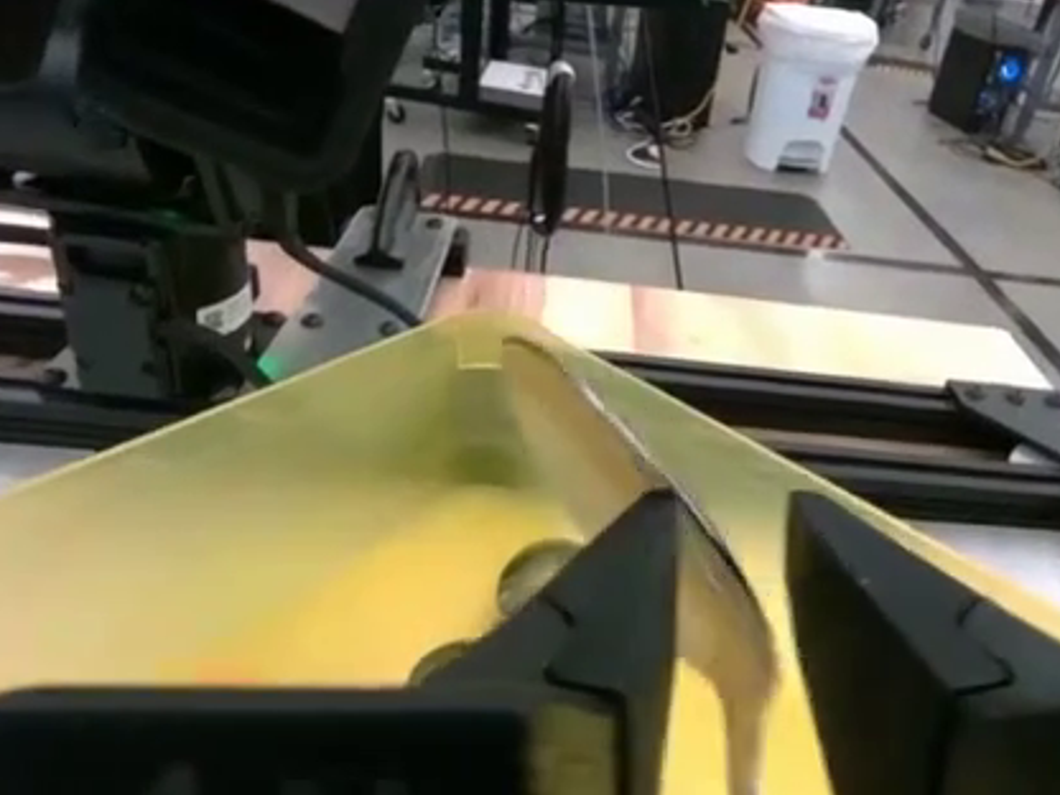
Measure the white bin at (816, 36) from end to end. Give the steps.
Real size ≈ 60.8 cm
Opposite edges: (803, 168), (820, 8)
Size in pixels = √((820 − 803)² + (168 − 8)²) = 161 px
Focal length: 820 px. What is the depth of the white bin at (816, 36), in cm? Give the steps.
Depth = focal length × real size ÷ size in pixels = 820 × 60.8 ÷ 161 = 309.7 cm
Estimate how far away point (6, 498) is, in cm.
16.7
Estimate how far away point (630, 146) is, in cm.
336.7
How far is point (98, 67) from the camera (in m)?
0.12
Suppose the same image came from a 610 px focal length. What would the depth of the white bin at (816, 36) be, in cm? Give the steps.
Depth = focal length × real size ÷ size in pixels = 610 × 60.8 ÷ 161 = 230.4 cm
